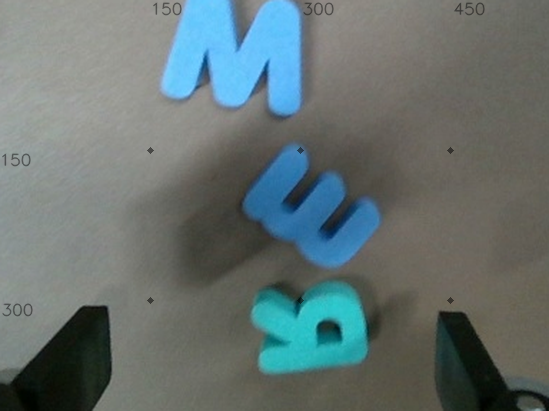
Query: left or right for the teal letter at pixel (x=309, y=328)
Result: right
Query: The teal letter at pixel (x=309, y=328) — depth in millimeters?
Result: 168
